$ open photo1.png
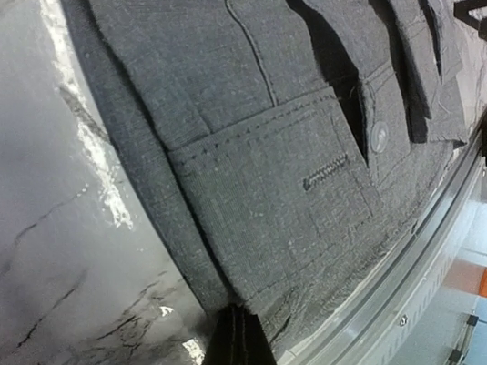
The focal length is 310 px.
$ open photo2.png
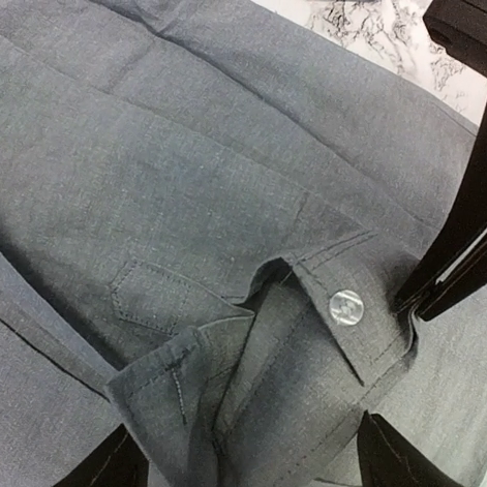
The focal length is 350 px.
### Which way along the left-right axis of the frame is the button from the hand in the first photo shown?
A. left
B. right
B

